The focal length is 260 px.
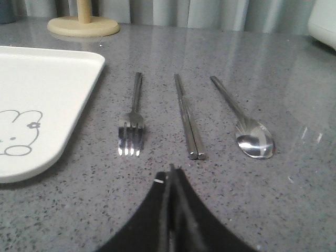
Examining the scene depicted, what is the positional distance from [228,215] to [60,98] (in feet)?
0.72

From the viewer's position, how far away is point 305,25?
2.184 feet

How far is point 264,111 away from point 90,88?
0.670 ft

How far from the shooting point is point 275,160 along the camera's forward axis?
23.2 centimetres

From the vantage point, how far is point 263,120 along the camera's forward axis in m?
0.29

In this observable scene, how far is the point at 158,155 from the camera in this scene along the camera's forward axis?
22.7 cm

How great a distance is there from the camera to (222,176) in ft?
0.69

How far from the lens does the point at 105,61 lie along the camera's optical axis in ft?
1.35

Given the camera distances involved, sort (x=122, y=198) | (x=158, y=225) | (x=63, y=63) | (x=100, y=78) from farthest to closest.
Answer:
(x=63, y=63) > (x=100, y=78) > (x=122, y=198) > (x=158, y=225)

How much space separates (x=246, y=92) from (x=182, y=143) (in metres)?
0.15

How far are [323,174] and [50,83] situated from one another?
312mm

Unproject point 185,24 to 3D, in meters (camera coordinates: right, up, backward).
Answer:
(0.049, 0.242, -0.658)

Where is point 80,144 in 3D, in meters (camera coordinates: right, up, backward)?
(-0.076, -0.022, -0.231)

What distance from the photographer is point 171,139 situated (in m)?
0.25

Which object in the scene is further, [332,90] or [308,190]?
[332,90]

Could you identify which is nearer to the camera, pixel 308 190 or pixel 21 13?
pixel 308 190

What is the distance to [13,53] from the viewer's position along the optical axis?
39.3cm
